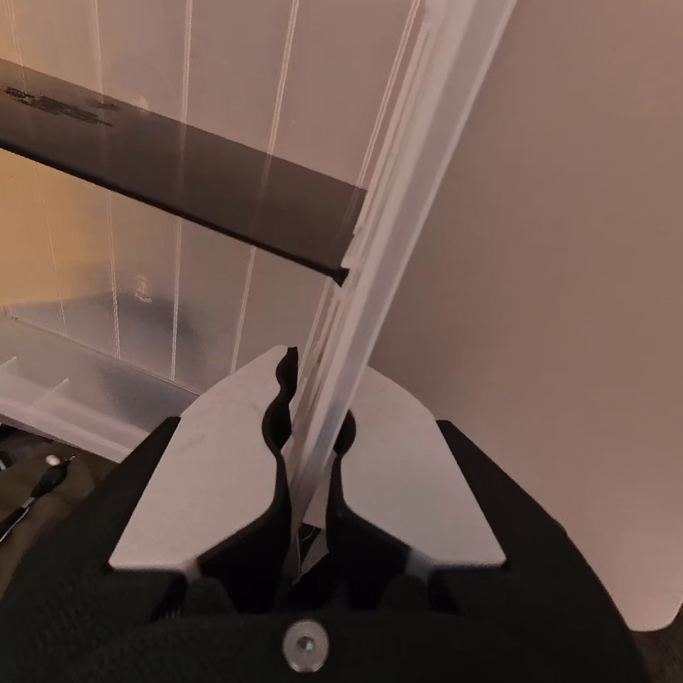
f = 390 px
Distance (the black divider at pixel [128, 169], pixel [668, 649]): 163 cm.
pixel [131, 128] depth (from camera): 13 cm.
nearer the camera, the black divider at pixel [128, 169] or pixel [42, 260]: The black divider at pixel [128, 169].
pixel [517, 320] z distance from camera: 20 cm.
